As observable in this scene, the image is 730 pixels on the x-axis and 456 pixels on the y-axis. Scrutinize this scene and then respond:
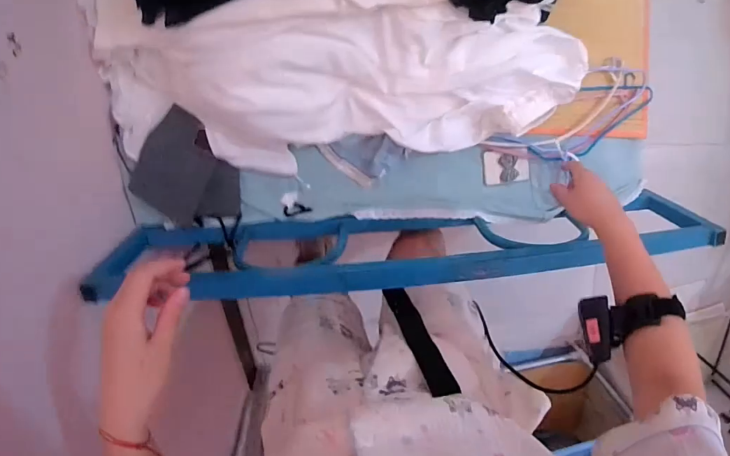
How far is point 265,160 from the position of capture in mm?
731

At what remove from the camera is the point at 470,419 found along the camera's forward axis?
1.039 ft

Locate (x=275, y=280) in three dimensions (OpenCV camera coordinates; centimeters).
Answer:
(-12.8, 7.4, 59.9)

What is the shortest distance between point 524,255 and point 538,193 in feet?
0.607

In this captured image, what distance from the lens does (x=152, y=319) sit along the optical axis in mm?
302

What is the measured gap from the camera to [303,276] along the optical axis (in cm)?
60.1

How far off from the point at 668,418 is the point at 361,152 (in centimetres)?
60.7

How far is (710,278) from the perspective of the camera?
1.566 m

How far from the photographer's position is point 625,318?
1.227 feet

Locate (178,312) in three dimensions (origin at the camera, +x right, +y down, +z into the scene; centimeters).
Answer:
(-15.0, 6.6, 31.4)

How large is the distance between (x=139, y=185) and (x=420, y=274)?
23.12 inches

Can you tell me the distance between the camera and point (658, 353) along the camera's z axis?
1.034ft

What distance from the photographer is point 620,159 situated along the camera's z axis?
2.435 feet

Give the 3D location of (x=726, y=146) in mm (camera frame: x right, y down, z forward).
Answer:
(1522, -342, 1332)

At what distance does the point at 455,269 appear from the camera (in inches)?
24.19

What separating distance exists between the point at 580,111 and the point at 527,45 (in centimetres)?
20.6
